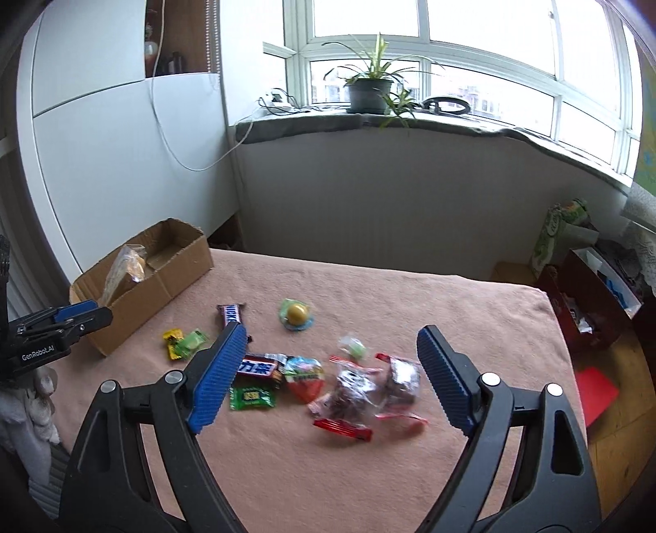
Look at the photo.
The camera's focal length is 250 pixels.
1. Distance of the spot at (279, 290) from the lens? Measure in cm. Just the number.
34.8
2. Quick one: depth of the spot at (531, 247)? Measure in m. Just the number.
0.692
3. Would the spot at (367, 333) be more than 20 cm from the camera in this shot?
yes
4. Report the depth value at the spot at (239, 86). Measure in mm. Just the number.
708
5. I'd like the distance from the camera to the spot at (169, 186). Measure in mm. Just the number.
551
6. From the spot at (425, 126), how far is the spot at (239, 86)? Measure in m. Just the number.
0.651
